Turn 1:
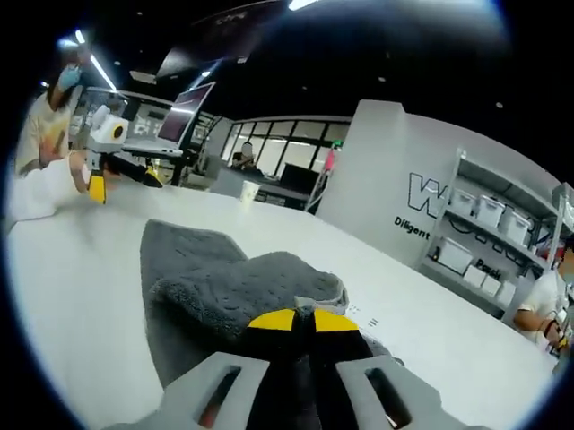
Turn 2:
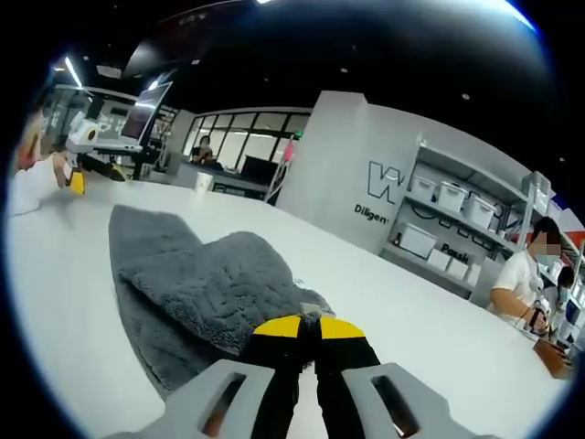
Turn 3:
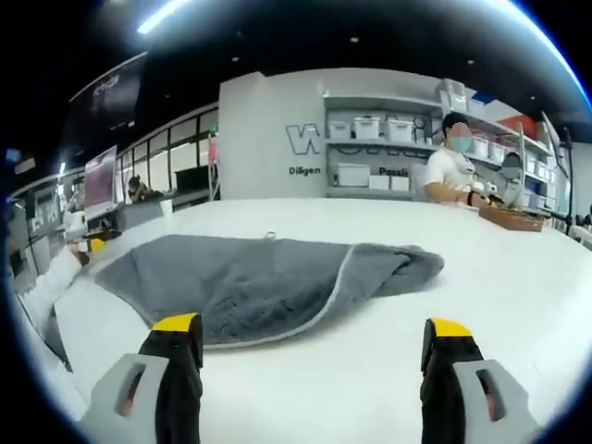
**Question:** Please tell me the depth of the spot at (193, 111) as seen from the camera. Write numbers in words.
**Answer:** three hundred five centimetres

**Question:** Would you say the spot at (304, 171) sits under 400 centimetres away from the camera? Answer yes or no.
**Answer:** yes

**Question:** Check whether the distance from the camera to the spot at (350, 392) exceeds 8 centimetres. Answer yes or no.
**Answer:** yes

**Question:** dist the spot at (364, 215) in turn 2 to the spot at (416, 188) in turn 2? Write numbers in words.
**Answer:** eighty-six centimetres

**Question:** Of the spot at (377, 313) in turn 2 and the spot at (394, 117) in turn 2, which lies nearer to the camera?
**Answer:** the spot at (377, 313) in turn 2

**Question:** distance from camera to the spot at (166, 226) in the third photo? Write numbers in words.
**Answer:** sixty-five centimetres

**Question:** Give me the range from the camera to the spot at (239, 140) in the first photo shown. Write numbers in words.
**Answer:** five hundred sixty-five centimetres

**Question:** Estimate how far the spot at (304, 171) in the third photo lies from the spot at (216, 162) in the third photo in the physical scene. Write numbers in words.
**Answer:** one hundred thirty-five centimetres

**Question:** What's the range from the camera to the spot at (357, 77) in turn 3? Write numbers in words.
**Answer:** two hundred eighteen centimetres

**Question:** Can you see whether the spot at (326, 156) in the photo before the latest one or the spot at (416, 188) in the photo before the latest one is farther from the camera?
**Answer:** the spot at (326, 156) in the photo before the latest one

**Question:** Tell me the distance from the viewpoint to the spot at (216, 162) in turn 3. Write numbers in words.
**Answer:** two hundred sixty-two centimetres

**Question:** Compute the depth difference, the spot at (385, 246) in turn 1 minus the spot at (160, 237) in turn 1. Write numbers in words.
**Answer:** two hundred twelve centimetres

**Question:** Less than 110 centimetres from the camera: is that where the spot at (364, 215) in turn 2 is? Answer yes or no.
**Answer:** no

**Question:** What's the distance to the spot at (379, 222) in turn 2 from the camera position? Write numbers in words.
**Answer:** two hundred forty centimetres

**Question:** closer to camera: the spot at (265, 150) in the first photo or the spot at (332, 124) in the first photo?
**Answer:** the spot at (332, 124) in the first photo

